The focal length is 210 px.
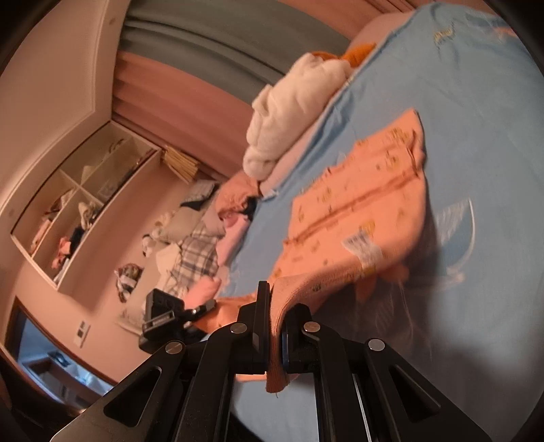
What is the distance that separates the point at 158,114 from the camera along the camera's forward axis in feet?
4.786

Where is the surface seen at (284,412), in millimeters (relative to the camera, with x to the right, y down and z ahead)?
(15, 209, 179)

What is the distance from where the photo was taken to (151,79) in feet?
3.841

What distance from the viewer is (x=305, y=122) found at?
0.608m

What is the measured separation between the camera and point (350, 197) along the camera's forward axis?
12.58 inches

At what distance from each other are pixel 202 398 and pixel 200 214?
164.9 cm

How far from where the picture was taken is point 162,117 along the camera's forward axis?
58.13 inches

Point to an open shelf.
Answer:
(78, 200)

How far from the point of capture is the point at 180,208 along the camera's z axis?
1678 mm

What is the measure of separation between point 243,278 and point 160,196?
157.6cm

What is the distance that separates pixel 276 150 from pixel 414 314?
70.7 cm

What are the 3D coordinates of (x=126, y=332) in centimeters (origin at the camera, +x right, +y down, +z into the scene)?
(-112.7, 76.7, 121.2)

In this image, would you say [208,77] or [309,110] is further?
[208,77]

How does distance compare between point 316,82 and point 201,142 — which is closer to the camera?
point 316,82

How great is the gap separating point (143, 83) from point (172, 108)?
40.5 cm

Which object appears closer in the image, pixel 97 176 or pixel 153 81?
pixel 153 81

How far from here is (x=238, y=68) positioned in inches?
42.74

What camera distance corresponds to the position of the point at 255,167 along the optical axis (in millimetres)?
826
